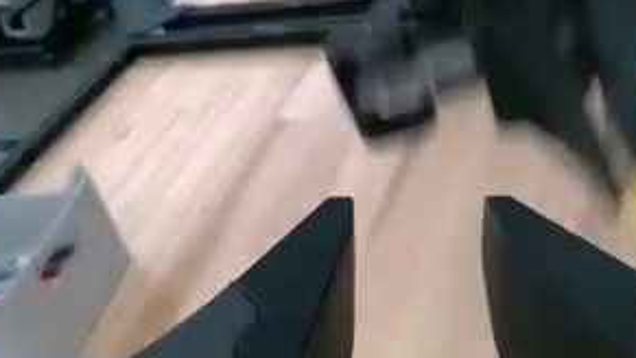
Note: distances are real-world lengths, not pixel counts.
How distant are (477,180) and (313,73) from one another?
0.240 metres

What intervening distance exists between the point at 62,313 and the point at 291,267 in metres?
0.435

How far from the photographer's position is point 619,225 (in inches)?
16.42

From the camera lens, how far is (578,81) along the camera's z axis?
24.3cm

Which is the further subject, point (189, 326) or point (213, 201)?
point (213, 201)

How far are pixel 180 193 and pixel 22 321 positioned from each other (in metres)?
0.178

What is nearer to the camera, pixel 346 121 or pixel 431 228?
pixel 431 228

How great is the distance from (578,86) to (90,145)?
22.09 inches

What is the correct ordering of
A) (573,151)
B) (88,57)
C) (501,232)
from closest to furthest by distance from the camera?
(501,232) → (573,151) → (88,57)

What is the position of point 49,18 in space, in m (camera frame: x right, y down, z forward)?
(-1.193, -0.718, 3.161)

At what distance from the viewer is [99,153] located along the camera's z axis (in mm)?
691

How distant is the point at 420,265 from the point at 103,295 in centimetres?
23.0

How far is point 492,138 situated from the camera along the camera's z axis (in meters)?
0.516

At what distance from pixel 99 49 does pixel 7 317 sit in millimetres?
2898

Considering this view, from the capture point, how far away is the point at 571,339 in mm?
74

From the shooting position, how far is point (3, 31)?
10.674 feet

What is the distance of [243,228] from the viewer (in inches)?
21.11

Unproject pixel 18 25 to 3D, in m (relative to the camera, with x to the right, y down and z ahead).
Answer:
(-1.308, -0.679, 3.120)

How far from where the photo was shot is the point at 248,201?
1.828ft

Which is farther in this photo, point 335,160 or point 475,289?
point 335,160

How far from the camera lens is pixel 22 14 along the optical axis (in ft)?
10.098

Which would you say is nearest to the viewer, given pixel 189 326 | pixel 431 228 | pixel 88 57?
pixel 189 326

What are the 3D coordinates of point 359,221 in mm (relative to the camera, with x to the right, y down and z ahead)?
(29, 29, 497)
